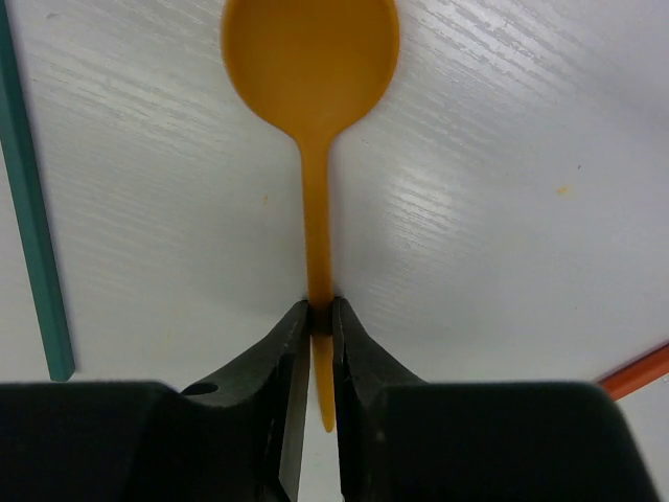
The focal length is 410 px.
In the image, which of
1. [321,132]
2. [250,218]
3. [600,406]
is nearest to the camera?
[600,406]

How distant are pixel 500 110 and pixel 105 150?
11.4cm

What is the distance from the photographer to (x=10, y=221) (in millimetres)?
131

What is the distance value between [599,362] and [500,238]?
0.259 ft

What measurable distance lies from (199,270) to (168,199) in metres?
0.027

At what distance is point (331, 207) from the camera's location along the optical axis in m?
0.129

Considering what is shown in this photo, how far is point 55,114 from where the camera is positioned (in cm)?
11.4

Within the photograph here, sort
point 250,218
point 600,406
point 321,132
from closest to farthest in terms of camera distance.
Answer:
point 600,406, point 321,132, point 250,218

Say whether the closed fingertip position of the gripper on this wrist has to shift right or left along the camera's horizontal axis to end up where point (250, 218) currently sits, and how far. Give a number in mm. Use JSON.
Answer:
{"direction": "left", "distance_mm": 22}

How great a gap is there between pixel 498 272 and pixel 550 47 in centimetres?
7.1

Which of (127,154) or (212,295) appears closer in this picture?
(127,154)

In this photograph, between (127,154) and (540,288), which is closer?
(127,154)

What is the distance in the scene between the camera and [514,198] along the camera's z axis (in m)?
0.128

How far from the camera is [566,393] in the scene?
33 mm

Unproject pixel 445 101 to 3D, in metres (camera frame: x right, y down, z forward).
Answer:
(0.030, -0.042, 0.113)

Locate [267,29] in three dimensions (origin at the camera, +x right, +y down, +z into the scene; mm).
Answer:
(-16, -53, 97)

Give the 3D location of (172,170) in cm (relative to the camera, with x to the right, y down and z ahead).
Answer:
(-4.9, -2.5, 12.3)

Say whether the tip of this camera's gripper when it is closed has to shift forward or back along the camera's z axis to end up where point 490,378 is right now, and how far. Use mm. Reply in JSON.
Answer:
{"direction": "forward", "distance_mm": 22}

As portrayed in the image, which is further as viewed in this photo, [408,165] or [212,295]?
[212,295]

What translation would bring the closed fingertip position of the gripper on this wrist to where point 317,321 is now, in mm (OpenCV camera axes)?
(-2, 5, -2)

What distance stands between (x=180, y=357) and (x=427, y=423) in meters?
0.146

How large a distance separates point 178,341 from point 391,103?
0.116m

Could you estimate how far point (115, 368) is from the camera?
0.543ft

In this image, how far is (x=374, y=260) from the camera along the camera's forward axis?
14.0 cm

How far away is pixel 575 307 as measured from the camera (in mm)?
152

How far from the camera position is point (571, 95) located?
113 mm

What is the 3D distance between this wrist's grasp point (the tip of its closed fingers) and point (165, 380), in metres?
0.075
